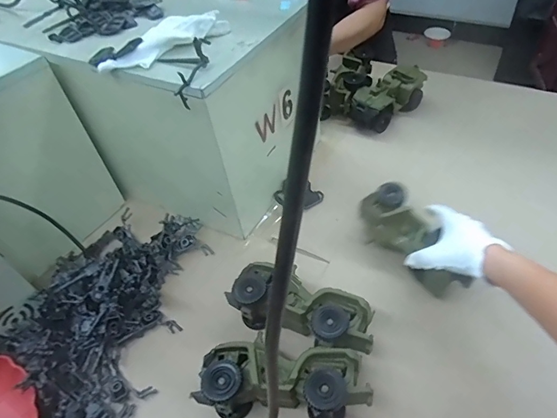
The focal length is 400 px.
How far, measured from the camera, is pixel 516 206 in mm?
754

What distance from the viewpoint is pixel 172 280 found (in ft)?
2.076

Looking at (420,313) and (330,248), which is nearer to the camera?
(420,313)

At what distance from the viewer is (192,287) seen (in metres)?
0.628

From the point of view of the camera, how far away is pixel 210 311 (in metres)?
0.600

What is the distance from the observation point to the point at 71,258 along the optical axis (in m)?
0.664

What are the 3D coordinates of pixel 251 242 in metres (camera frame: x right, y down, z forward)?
(-0.043, 0.056, 0.666)

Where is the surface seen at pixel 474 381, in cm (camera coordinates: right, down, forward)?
(23.7, 20.9, 46.2)

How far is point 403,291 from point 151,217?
18.04 inches

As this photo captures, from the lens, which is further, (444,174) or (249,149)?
(444,174)

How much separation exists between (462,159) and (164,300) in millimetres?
638

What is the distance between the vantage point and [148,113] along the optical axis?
0.571 meters

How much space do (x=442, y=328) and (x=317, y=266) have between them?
7.82 inches

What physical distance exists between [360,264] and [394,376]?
0.572ft

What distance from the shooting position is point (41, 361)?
0.523m

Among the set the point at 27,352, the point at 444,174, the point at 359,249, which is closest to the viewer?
the point at 27,352

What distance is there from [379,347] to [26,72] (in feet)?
1.976

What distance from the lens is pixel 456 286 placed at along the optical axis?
543 mm

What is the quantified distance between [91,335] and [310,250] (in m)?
0.322

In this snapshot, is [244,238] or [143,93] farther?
[244,238]

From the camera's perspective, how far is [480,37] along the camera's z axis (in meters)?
2.450

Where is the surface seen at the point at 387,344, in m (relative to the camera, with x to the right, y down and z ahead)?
(0.145, 0.178, 0.514)

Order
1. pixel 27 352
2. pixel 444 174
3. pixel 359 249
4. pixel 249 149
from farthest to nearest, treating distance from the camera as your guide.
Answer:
pixel 444 174 > pixel 249 149 > pixel 359 249 > pixel 27 352
